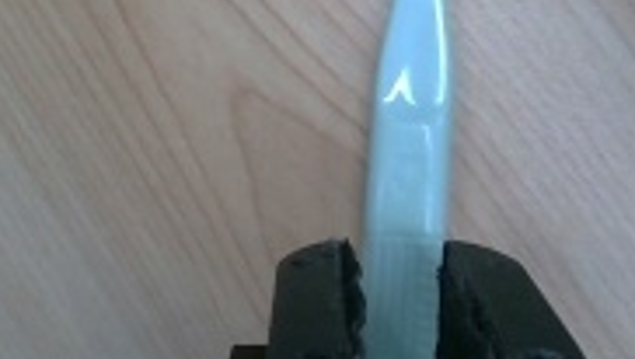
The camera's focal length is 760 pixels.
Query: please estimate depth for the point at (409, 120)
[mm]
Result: 121 mm
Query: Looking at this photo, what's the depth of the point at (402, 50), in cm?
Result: 12.2 cm
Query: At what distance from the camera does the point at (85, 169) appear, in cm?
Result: 12.6 cm
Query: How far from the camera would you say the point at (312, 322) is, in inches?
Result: 3.1 in
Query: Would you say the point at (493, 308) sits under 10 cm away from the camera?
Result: Yes
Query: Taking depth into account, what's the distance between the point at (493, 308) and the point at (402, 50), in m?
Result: 0.054 m
